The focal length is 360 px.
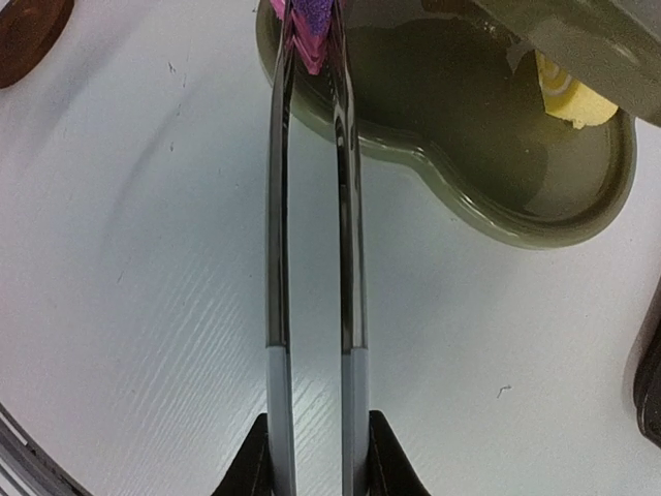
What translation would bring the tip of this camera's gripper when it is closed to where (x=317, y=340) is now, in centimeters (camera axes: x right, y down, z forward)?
(-0.2, -0.7, 7.9)

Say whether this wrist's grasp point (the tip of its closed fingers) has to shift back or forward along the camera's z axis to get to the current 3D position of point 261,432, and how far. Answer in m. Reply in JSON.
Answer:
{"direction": "back", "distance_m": 0.018}

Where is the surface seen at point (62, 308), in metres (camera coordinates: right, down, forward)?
(-0.160, 0.037, 0.175)

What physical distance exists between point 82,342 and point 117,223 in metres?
0.076

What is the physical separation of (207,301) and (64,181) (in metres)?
0.123

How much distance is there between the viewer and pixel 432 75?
6.82 inches

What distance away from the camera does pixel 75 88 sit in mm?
182

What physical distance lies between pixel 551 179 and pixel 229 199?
17.7 cm

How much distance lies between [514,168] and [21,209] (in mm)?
308

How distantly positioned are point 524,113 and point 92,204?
257mm

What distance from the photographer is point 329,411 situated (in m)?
0.171

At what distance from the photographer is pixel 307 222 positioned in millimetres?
175

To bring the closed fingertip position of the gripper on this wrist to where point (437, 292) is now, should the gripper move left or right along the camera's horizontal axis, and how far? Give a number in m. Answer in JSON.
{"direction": "right", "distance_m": 0.058}

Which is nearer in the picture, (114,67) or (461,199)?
(461,199)

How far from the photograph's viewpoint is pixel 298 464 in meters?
0.170

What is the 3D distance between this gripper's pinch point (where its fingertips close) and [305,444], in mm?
94

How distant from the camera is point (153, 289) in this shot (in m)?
0.175

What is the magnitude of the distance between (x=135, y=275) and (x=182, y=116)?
0.301 feet

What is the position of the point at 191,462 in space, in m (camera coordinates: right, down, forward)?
(-0.076, 0.124, 0.171)

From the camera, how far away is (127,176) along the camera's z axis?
0.178 meters

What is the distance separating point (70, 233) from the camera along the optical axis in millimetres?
177

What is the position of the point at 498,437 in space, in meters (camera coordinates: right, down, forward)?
(0.101, 0.109, 0.168)

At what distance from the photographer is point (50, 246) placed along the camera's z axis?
0.177 metres
